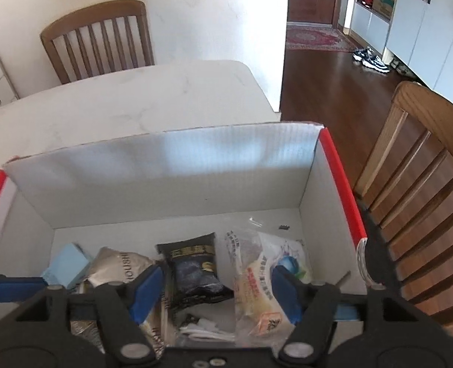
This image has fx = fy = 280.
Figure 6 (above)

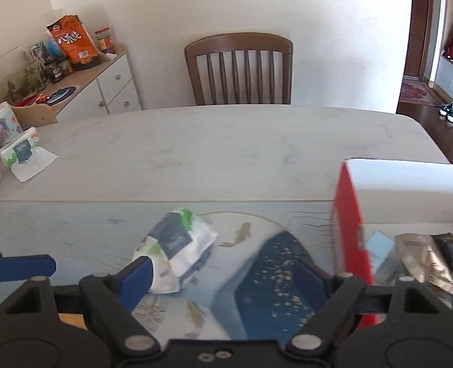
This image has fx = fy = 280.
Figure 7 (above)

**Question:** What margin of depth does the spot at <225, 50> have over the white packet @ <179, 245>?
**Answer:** roughly 30.0 inches

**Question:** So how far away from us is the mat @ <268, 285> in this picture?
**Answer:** roughly 12.5 inches

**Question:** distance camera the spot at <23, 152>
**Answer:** roughly 21.9 inches

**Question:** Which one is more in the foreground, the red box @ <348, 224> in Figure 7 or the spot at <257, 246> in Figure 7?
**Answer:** the red box @ <348, 224> in Figure 7

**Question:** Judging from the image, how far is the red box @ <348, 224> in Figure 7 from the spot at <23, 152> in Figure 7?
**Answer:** roughly 27.2 inches

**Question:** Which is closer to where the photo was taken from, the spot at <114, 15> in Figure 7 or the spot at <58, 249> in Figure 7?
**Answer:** the spot at <58, 249> in Figure 7

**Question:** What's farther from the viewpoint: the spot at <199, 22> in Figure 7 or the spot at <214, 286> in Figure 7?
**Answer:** the spot at <199, 22> in Figure 7

